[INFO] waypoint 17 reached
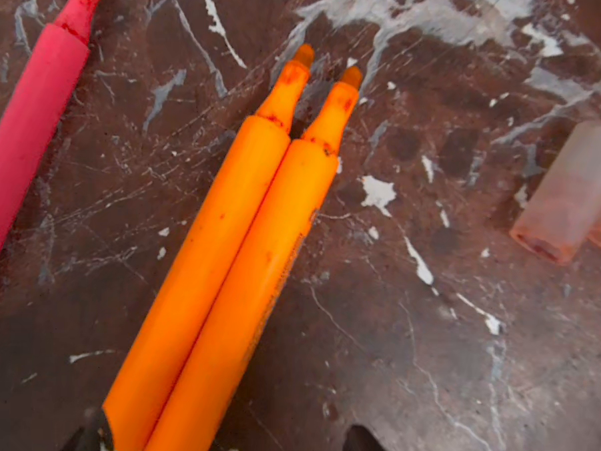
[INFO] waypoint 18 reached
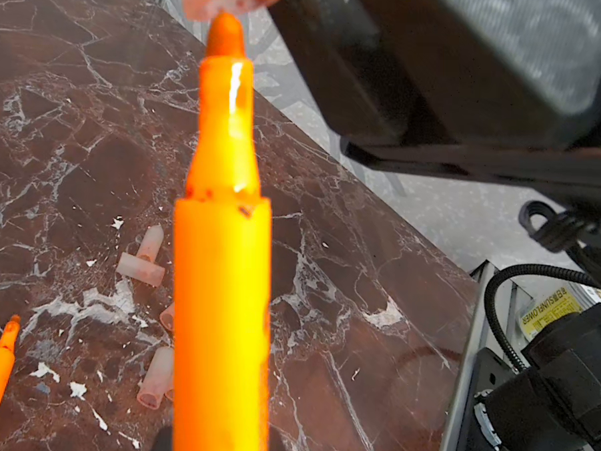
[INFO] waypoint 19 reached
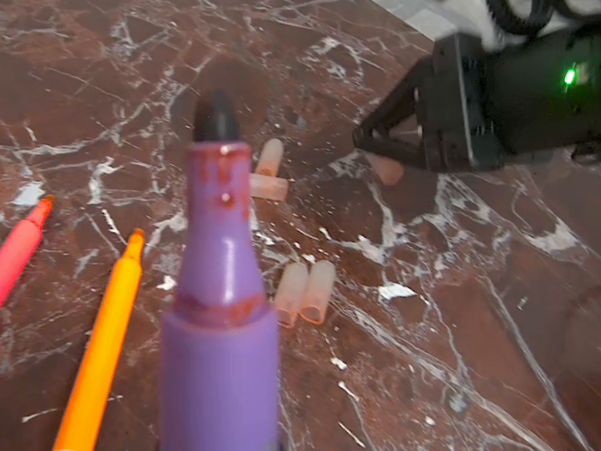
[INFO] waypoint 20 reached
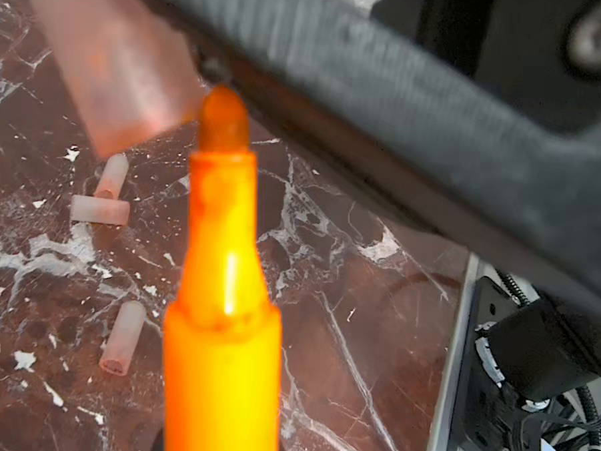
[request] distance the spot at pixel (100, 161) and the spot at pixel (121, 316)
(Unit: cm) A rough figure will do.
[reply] 12 cm
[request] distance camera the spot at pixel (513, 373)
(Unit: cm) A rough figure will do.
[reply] 40 cm
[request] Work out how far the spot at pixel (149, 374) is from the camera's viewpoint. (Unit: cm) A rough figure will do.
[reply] 24 cm
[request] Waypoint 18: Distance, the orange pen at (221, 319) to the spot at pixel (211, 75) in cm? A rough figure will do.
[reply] 3 cm
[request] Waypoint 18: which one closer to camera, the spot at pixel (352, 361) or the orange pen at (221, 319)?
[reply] the orange pen at (221, 319)
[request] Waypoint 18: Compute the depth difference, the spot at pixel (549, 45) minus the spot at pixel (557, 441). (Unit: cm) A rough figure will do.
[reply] -34 cm
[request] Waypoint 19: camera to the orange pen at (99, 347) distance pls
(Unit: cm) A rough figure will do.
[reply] 20 cm
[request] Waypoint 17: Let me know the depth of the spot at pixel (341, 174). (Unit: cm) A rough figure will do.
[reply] 14 cm
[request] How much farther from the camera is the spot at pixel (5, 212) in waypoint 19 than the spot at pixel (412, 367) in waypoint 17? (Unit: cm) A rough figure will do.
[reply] 10 cm
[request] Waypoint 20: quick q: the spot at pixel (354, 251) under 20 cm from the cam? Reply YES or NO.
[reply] NO
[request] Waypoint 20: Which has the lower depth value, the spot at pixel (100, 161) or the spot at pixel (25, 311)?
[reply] the spot at pixel (25, 311)
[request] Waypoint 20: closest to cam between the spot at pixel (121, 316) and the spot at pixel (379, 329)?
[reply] the spot at pixel (121, 316)
